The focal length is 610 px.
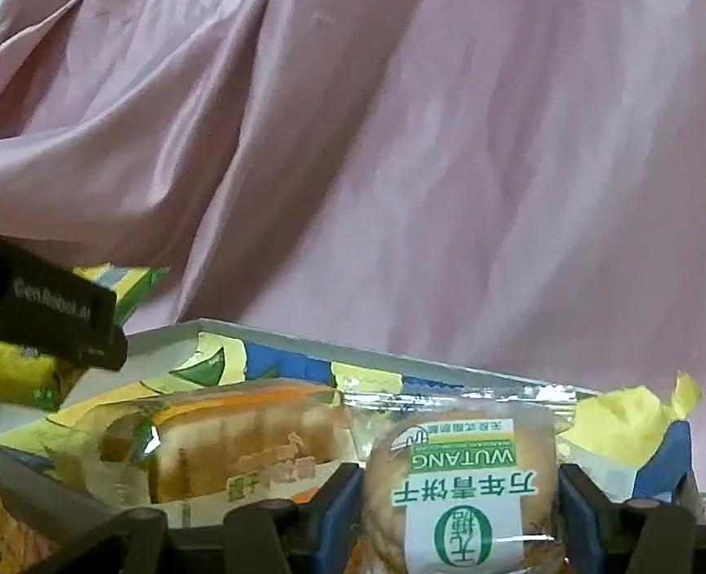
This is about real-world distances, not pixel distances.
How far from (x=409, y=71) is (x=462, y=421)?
45.7 cm

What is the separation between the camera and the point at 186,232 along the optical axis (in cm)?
48.3

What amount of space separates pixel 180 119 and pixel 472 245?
256 millimetres

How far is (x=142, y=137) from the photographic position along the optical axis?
44.2 cm

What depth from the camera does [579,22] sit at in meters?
0.41

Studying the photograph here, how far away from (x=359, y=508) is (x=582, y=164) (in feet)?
1.21

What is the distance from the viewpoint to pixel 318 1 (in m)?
0.44

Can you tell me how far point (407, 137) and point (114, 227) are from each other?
0.847 feet

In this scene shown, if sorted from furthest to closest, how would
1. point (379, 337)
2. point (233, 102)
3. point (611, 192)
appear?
1. point (379, 337)
2. point (233, 102)
3. point (611, 192)

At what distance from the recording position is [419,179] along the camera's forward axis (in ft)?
1.67

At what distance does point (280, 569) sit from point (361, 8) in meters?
0.48

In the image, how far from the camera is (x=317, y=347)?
42.9 centimetres

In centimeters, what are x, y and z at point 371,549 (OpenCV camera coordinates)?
(0.3, 5.3, 11.6)

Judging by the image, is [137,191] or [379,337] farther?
[379,337]

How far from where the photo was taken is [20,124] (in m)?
0.54

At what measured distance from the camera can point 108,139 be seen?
42.2 centimetres

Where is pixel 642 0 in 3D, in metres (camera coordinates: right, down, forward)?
(0.204, -0.219, 0.377)

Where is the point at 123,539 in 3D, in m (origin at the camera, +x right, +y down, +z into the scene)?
(-0.036, 0.037, 0.082)

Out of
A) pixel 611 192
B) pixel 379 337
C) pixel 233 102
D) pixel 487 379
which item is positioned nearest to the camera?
pixel 487 379

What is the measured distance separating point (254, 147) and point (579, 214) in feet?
0.82

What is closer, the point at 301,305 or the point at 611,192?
the point at 611,192

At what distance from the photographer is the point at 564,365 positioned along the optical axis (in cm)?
46.0
